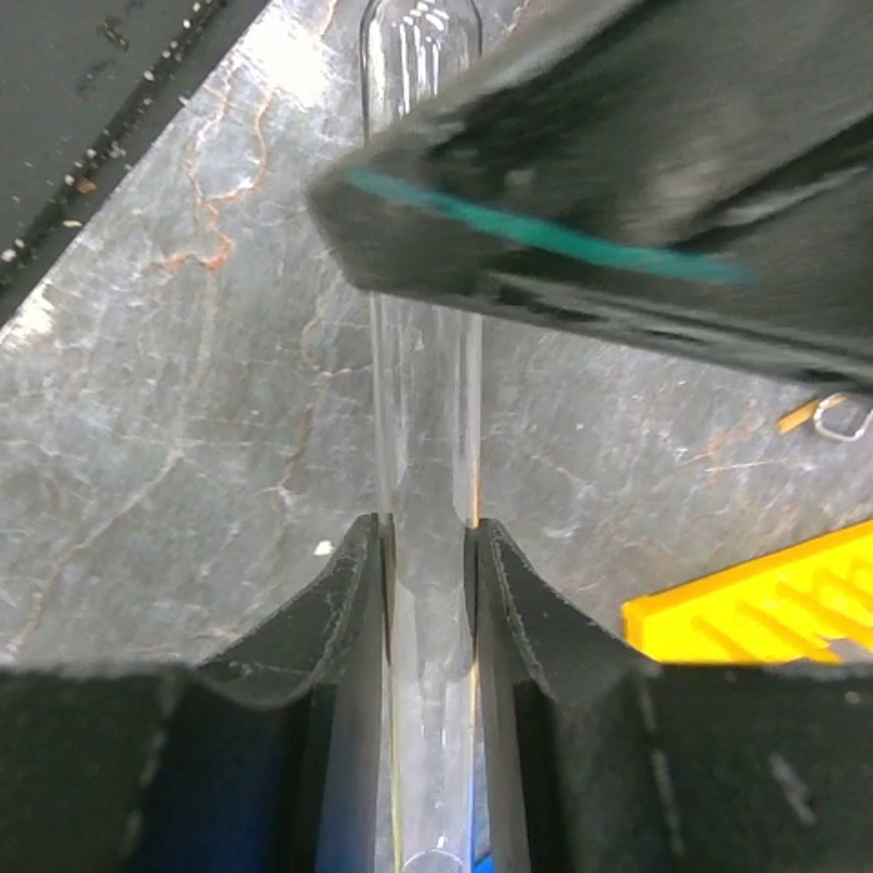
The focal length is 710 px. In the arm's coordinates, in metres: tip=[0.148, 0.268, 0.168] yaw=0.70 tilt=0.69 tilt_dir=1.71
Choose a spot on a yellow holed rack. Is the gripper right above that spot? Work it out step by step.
Yellow holed rack: pixel (848, 582)
Where the gripper would land: (433, 537)
Gap right in the image ~ 0.342 m
Gap up in the image ~ -0.154 m
Image right, in the arm's axes = (cos(yaw), sin(yaw)) = (cos(0.70), sin(0.70)) = (0.765, 0.644)
Image up, in the arm's axes = (-sin(yaw), cos(yaw)) = (-0.644, 0.765)
Move = gap right * image right + gap up * image up = 0.342 * (0.765, 0.644) + (-0.154) * (-0.644, 0.765) = (0.361, 0.102) m
Goal = tip + move = (0.148, 0.268) + (0.361, 0.102) = (0.509, 0.370) m
Distance to move = sqrt(0.361**2 + 0.102**2) = 0.375 m
Lined up (within 0.02 m)? 0.375 >= 0.02, so no
